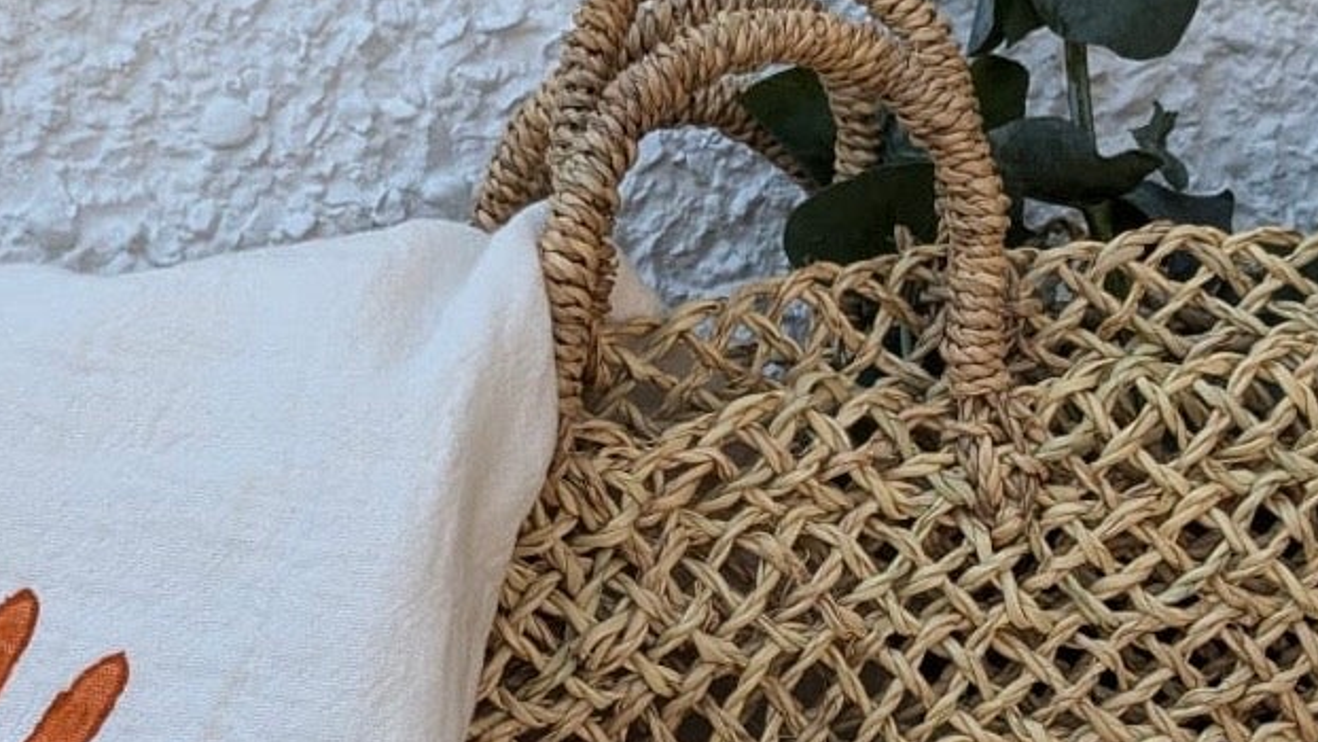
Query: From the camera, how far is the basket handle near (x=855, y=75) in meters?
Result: Around 0.825 m.
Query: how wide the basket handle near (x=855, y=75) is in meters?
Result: 0.109 m, roughly.
